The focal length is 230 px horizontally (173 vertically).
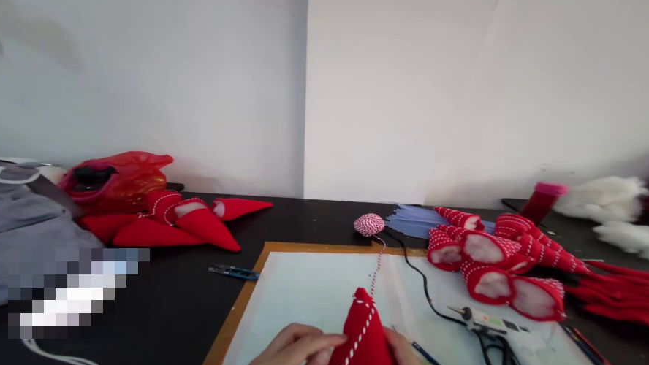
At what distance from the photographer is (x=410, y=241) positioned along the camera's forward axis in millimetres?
574

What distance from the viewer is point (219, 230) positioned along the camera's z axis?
0.566 m

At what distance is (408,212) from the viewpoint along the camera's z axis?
0.705m

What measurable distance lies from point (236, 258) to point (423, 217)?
0.517 meters

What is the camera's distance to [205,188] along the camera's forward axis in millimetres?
870

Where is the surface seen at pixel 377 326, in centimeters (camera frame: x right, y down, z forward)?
(5.4, 19.2, 23.1)

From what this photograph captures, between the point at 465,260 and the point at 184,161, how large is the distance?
904 mm

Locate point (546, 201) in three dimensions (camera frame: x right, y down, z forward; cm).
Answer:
(68.7, 7.8, 63.5)

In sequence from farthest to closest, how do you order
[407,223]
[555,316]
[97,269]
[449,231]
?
[407,223] > [449,231] > [97,269] > [555,316]

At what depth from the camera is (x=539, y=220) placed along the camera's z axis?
68.4 centimetres

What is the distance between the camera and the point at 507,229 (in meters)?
0.561

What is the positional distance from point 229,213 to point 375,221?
375 millimetres

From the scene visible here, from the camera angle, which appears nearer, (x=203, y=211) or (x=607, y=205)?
(x=203, y=211)

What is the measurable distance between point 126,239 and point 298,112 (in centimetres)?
52.8

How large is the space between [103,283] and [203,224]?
0.621ft

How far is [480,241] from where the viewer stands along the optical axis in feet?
1.393

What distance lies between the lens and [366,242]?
1.893 feet

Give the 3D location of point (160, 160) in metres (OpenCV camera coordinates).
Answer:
(-0.491, -0.089, 0.755)

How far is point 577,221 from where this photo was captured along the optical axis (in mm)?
736

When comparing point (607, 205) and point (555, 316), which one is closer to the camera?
point (555, 316)

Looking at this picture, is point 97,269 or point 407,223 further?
point 407,223

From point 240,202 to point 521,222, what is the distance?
0.764 metres

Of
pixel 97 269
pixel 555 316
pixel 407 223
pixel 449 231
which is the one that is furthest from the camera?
pixel 407 223
